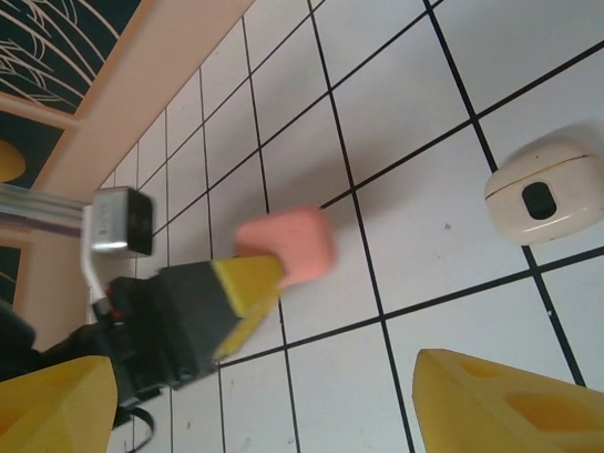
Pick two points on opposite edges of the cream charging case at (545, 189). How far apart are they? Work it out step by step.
True size ≈ 4.6 cm
Endpoints: (532, 149), (561, 237)
Size in pixels = sqrt((561 - 532)^2 + (237 - 149)^2) = 93 px
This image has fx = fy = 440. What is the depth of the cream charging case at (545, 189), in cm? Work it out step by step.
Depth = focal length * true size / size in pixels = 440 * 4.6 / 93 = 21.8 cm
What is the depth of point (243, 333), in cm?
24.9
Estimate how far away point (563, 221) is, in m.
0.204
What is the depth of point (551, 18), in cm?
24.7
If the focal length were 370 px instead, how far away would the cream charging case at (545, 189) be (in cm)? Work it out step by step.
Depth = focal length * true size / size in pixels = 370 * 4.6 / 93 = 18.3 cm
